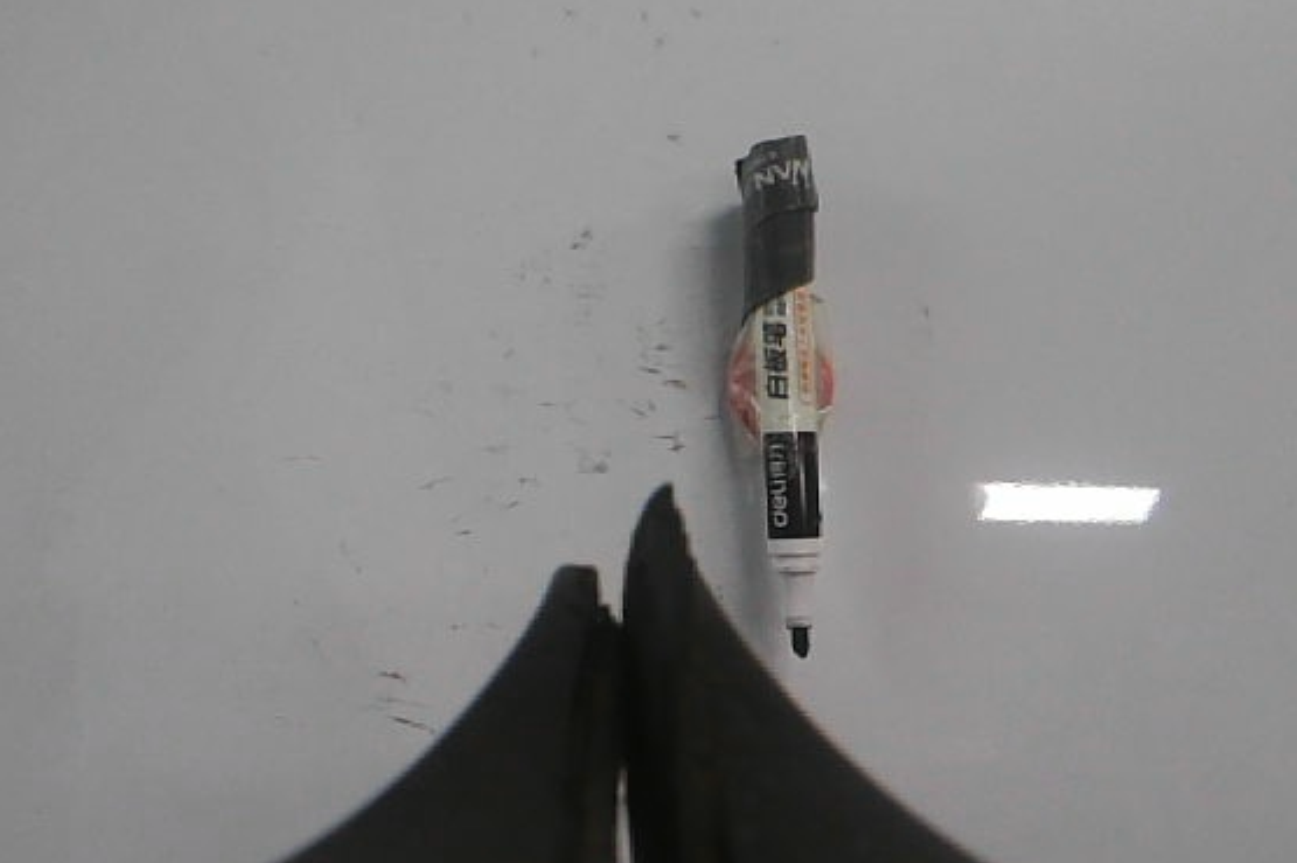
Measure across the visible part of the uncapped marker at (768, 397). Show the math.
True span ≈ 2.9 cm
Edges: (726, 397), (833, 397)
Span in pixels = 833 - 726 = 107 px
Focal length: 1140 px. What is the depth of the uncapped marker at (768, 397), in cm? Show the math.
Depth = focal length × true span / span in pixels = 1140 × 2.9 / 107 = 30.9 cm
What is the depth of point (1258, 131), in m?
0.33
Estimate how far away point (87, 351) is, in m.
0.34
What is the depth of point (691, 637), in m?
0.10
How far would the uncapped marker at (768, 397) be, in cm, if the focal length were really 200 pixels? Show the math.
Depth = focal length × true span / span in pixels = 200 × 2.9 / 107 = 5.4 cm
